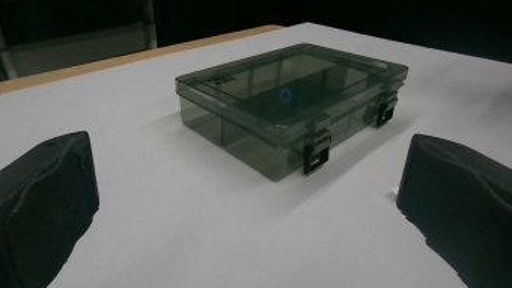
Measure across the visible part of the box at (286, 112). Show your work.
Actual size ≈ 20.3 cm
Opposite edges: (203, 135), (403, 82)
Apparent size = √((403 - 203)² + (135 - 82)²) = 207 px
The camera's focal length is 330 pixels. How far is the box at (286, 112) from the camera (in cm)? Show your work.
Depth = focal length × actual size / apparent size = 330 × 20.3 / 207 = 32.4 cm
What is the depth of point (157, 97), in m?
0.379
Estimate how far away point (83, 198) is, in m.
0.079
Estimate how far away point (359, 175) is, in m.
0.261
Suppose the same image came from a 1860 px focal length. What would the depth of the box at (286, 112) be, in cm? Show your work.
Depth = focal length × actual size / apparent size = 1860 × 20.3 / 207 = 182.4 cm
